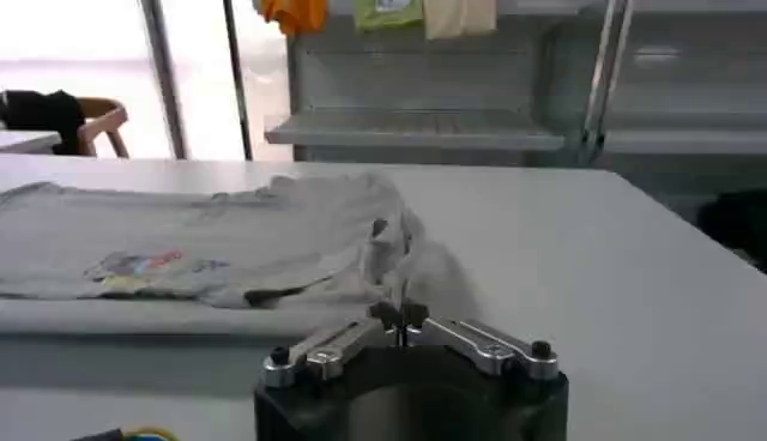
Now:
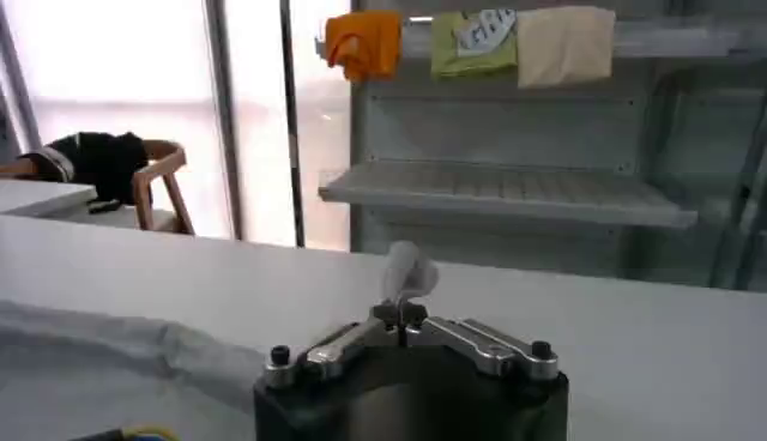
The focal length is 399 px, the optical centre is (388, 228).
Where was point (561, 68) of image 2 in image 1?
[459, 23]
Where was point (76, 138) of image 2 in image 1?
[3, 96]
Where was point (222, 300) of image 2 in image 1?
[211, 187]
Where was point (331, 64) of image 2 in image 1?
[267, 20]
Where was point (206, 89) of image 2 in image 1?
[141, 48]
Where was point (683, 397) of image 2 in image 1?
[488, 206]
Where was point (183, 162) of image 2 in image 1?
[125, 118]
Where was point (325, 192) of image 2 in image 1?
[270, 135]
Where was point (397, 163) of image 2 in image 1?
[332, 111]
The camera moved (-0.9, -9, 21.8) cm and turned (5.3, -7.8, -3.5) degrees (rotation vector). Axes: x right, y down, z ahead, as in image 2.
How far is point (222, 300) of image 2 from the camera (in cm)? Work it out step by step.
Match in image 1: (211, 187)
Lens distortion: small
With the camera's turn undone = (211, 187) rotated by (-5.3, 7.8, 3.5) degrees = (275, 217)
Parallax in y = 217 - 300 = -83 px
Pixels from centre = 217 - 228 = -11 px
Depth = (focal length * move down - pixels from centre * move ahead) / parallax = (399 * (-9) - (-11) * 21.8) / (-83) = (-3591 - (-239.8)) / (-83) = -3351.2 / (-83) = 40.4 cm
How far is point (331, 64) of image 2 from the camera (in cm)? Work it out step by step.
Match in image 1: (267, 20)
Lens distortion: small
With the camera's turn undone = (267, 20) rotated by (-5.3, 7.8, 3.5) degrees = (339, 65)
Parallax in x = 339 - 331 = 8 px, too small to triangulate
Estimated depth: about 97.6 cm
